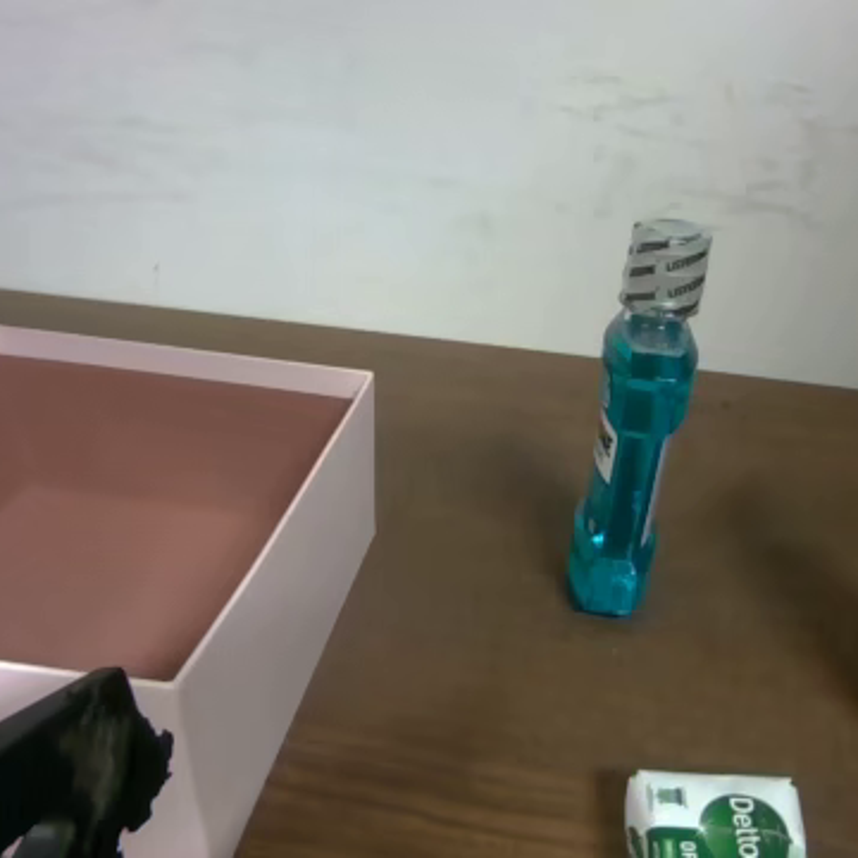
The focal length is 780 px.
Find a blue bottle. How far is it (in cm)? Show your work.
Location: (647, 344)
Opposite edges: (602, 411), (677, 423)
Size in the image = sqrt((677 - 602)**2 + (423 - 411)**2) = 76 px
True size ~ 3.1 cm
Distance from the camera = focal length * true size / size in the image = 780 * 3.1 / 76 = 31.8 cm
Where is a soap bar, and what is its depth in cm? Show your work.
Location: (694, 813)
Opposite edges: (625, 815), (799, 815)
Size in the image = 799 - 625 = 174 px
True size ~ 5.4 cm
Distance from the camera = focal length * true size / size in the image = 780 * 5.4 / 174 = 24.2 cm
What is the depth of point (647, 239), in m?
0.292
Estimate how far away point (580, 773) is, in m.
0.286
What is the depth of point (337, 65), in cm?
54.5
